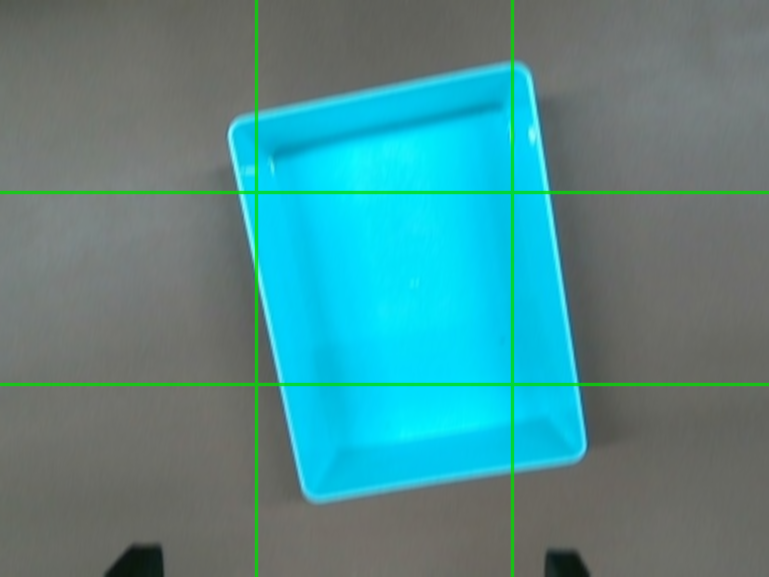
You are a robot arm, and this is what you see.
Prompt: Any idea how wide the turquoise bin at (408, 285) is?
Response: roughly 24.0 centimetres

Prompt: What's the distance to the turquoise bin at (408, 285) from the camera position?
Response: Approximately 60.8 centimetres.

